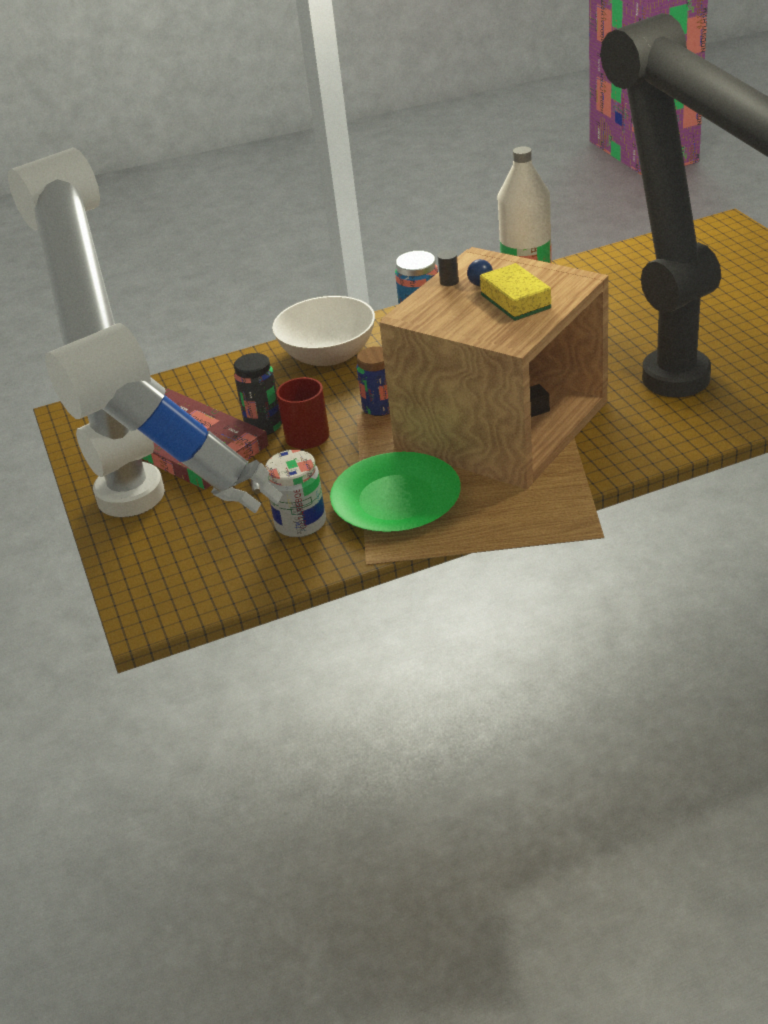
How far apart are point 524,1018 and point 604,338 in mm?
1049

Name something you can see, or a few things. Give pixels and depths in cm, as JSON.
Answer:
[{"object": "plate", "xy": [395, 491], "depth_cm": 187.3}, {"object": "bowl", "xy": [324, 329], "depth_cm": 225.8}]

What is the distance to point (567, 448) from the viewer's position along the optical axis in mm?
1920

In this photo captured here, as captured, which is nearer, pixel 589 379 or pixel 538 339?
pixel 538 339

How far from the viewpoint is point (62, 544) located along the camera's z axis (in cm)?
297.6

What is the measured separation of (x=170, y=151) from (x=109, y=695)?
2866mm

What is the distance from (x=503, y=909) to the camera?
2072mm

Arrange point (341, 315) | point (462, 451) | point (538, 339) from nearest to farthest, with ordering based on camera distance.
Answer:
point (538, 339) < point (462, 451) < point (341, 315)

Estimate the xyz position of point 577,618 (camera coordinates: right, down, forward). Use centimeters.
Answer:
(40.1, 22.1, 259.7)

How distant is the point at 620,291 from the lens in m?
2.289

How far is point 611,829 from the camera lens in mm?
2175

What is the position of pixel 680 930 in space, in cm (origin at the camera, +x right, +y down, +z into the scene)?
(47.5, 67.0, 200.8)

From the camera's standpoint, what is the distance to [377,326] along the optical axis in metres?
2.280

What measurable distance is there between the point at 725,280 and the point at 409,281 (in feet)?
1.928

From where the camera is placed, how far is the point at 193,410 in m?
2.064

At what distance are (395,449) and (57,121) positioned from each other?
10.553 feet

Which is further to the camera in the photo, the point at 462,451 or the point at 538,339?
the point at 462,451

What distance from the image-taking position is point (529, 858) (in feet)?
7.038
